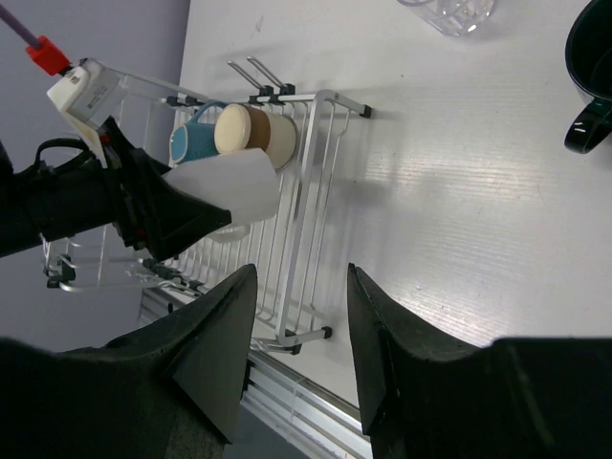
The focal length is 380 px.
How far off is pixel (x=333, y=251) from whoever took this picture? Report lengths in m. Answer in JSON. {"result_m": 0.509}
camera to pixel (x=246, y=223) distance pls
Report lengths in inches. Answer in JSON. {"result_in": 16.2}
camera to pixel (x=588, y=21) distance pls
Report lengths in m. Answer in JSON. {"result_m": 0.267}
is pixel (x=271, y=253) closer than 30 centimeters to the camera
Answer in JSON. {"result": false}
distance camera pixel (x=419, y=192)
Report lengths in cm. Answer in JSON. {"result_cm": 43.0}
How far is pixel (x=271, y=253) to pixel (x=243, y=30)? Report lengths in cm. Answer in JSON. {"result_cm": 40.2}
